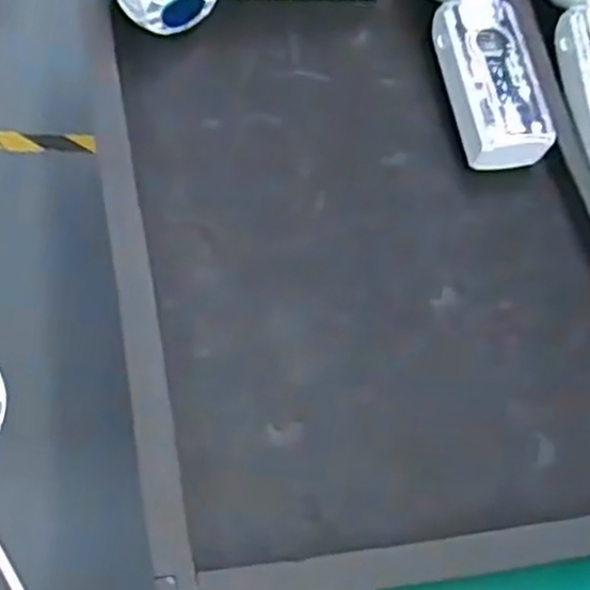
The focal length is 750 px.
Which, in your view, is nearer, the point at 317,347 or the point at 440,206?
the point at 317,347

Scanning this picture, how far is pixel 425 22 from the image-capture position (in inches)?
20.59

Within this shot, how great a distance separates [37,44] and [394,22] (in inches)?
49.87

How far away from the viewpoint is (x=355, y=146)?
476mm

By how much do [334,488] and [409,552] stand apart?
0.149 feet

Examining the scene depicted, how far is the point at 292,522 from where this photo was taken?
0.349m

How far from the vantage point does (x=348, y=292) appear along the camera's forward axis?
417 millimetres

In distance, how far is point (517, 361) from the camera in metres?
0.414

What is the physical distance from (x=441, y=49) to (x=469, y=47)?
2.0 cm

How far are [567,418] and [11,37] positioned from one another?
149.0 centimetres

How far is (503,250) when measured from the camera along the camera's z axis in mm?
454

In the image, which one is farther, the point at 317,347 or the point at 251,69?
the point at 251,69

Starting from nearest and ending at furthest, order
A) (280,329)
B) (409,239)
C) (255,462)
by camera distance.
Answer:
1. (255,462)
2. (280,329)
3. (409,239)

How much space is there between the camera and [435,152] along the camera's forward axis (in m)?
0.484

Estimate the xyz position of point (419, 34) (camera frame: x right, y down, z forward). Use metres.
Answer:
(0.079, -0.165, 0.522)

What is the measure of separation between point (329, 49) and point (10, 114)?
3.650ft

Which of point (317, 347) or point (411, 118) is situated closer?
point (317, 347)

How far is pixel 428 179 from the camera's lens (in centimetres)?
47.3

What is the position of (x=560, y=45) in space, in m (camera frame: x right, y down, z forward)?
(0.166, -0.155, 0.519)

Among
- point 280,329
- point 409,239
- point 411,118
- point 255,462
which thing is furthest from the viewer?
point 411,118

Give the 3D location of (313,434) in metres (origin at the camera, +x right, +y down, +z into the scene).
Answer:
(0.009, 0.070, 0.374)

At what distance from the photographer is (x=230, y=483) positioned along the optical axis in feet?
1.171

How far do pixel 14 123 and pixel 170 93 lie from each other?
1101 mm
